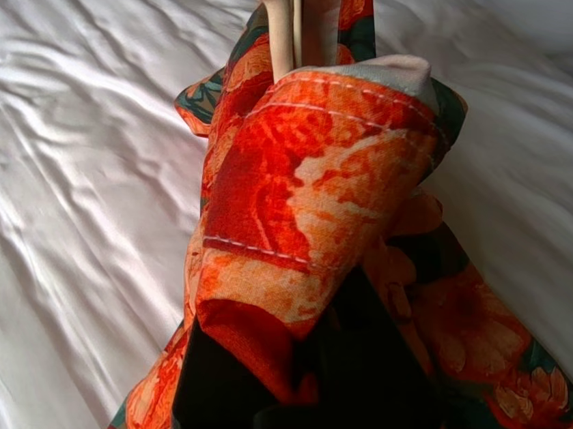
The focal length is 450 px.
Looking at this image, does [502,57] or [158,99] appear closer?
[158,99]

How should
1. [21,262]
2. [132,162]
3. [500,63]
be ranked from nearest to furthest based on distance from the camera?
[21,262]
[132,162]
[500,63]

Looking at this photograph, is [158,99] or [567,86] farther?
[567,86]

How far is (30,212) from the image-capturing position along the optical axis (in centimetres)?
34.4

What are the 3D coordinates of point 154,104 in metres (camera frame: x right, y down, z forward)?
(-0.129, -0.106, 0.419)

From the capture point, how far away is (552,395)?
350 mm

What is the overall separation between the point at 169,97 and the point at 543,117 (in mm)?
387

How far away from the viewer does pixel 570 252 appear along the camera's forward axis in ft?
1.383

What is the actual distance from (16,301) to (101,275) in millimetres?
64

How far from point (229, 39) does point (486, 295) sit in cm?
35.0

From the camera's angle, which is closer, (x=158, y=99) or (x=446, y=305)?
(x=446, y=305)

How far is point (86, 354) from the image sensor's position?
29.8cm

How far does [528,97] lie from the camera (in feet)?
1.680

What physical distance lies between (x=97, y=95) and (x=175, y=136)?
9.0 centimetres

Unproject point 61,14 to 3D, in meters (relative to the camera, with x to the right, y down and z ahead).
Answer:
(-0.243, -0.216, 0.452)

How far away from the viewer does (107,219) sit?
352 millimetres

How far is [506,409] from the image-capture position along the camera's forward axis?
33.7 centimetres

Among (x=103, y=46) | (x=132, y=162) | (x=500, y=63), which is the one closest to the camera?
(x=132, y=162)

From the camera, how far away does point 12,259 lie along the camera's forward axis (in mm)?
323

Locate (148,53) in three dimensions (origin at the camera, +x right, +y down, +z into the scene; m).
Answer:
(-0.144, -0.166, 0.446)

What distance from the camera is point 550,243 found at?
422 mm

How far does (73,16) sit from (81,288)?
310 millimetres

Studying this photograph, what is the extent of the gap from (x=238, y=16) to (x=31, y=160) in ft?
0.917
